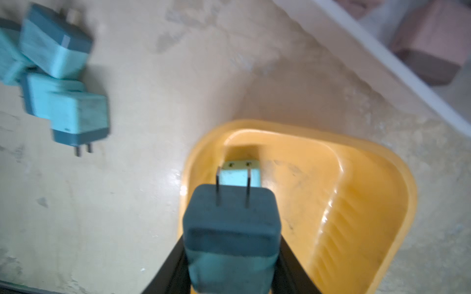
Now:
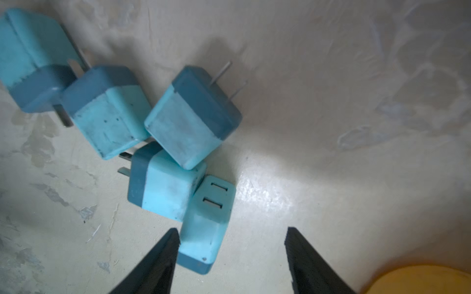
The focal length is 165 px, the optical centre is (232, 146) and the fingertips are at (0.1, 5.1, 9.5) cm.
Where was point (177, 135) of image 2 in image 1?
[38, 50]
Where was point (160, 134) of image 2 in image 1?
[30, 52]
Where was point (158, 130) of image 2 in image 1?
[27, 50]
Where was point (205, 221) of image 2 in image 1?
[59, 99]
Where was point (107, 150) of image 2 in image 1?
[2, 74]
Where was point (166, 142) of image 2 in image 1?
[35, 57]
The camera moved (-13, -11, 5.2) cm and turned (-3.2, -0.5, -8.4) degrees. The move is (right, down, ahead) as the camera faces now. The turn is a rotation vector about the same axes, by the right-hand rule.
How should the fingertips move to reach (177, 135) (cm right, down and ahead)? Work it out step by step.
Same point in image 1: (38, 50)
Lens distortion: small
Without the rotation = (38, 50) rotated by (3.2, 0.5, 8.4) degrees = (51, 10)
Shift in x = 51 - 177 = -126 px
Pixels from centre = 51 - 232 = -181 px
Depth = (focal length * move right - pixels from centre * move ahead) / shift = (165 * (-13) - (-181) * 5.2) / (-126) = (-2145 - (-941.2)) / (-126) = -1203.8 / (-126) = 9.6 cm
Right of the camera = (x - centre x) * depth / focal length = (177 - 232) * 9.6 / 165 = -3.2 cm
Down from the camera = (y - centre y) * depth / focal length = (135 - 146) * 9.6 / 165 = -0.6 cm
Offset = (right, down, depth) - fingertips = (-3.2, -0.6, 9.6) - (0.1, 5.1, 9.5) = (-3.3, -5.7, 0.1) cm
Between the fingers? no
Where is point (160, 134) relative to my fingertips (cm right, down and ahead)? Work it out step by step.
Same point in image 1: (30, 52)
Lens distortion: small
Without the rotation = (30, 52) rotated by (3.2, 0.5, 8.4) degrees = (43, 11)
Shift in y = 11 - 134 = -123 px
Pixels from centre = 11 - 146 = -135 px
Depth = (focal length * move down - pixels from centre * move ahead) / shift = (165 * (-11) - (-135) * 5.2) / (-123) = (-1815 - (-702)) / (-123) = -1113 / (-123) = 9.0 cm
Right of the camera = (x - centre x) * depth / focal length = (160 - 232) * 9.0 / 165 = -3.9 cm
Down from the camera = (y - centre y) * depth / focal length = (134 - 146) * 9.0 / 165 = -0.7 cm
Offset = (right, down, depth) - fingertips = (-3.9, -0.7, 9.0) - (0.1, 5.1, 9.5) = (-4.0, -5.8, -0.5) cm
Between the fingers? no
